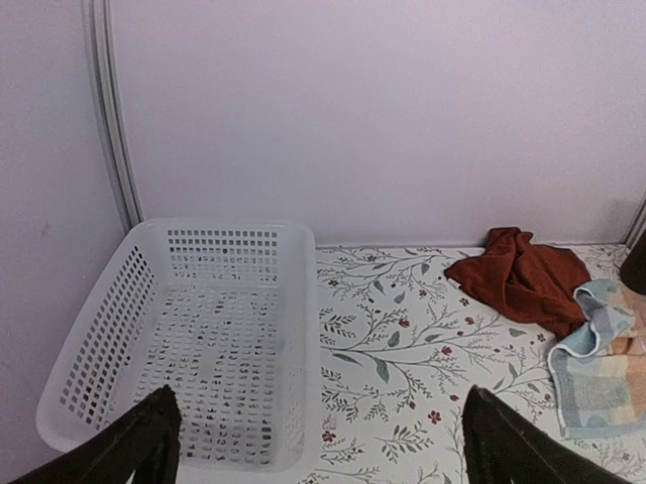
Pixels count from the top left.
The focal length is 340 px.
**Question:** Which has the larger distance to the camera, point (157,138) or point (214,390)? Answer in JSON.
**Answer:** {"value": "point (157,138)"}

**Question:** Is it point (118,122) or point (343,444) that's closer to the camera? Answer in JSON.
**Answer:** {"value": "point (343,444)"}

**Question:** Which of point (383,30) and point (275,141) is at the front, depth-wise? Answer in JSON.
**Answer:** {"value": "point (383,30)"}

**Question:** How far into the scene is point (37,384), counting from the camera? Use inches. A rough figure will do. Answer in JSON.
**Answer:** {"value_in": 11}

